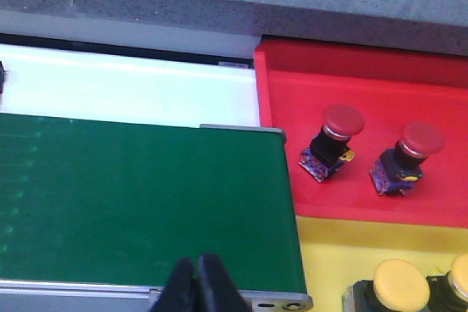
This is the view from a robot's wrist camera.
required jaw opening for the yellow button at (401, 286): 3.6 cm
